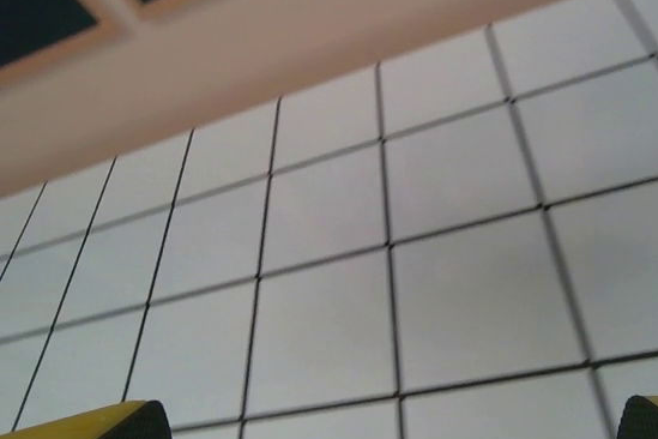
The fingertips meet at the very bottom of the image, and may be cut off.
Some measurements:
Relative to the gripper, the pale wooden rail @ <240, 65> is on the left.
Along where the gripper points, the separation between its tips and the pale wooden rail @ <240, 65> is 16.0 inches.
